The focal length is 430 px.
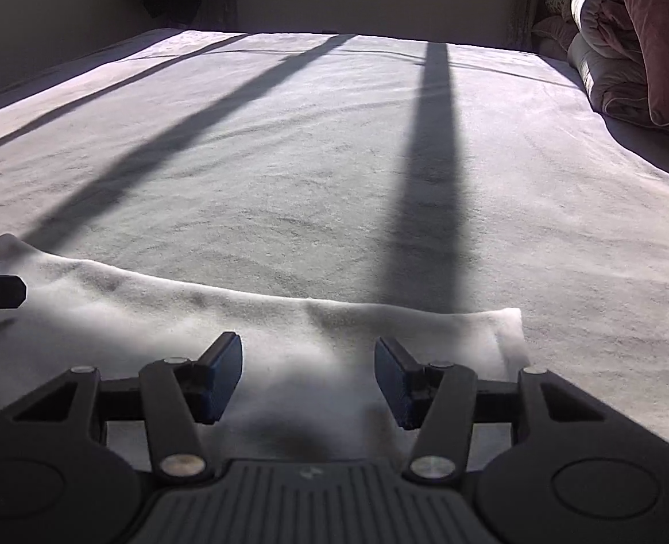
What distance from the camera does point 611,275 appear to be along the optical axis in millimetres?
258

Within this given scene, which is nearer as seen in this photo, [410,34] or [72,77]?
[72,77]

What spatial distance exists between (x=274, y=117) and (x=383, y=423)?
0.45 m

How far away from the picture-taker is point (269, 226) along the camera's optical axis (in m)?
0.31

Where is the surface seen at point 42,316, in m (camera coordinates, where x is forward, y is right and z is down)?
(0.212, -0.174, 0.030)

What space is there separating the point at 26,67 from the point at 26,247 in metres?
1.79

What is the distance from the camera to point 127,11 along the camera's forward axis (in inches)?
70.53

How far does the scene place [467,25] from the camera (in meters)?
1.92

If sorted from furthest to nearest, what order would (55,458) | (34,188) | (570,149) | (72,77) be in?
1. (72,77)
2. (570,149)
3. (34,188)
4. (55,458)

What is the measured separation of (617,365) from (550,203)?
187mm

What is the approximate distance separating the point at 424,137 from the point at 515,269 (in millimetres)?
247

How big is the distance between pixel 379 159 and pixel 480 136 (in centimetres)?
15.3

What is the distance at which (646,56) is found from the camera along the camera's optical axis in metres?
0.47

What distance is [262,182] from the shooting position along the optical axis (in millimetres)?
360

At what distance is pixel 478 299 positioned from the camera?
9.77 inches

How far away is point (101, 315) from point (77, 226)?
0.13m

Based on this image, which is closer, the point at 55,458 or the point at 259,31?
the point at 55,458

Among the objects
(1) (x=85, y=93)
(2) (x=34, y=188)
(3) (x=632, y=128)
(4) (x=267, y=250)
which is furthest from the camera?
(1) (x=85, y=93)

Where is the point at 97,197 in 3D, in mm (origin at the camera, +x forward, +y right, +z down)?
(343, -216, -65)

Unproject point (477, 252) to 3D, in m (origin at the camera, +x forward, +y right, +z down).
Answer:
(0.285, 0.099, -0.012)

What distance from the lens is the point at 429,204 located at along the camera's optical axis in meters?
0.34

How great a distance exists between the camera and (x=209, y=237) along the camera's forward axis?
0.29 m

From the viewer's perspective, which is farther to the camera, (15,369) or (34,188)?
(34,188)
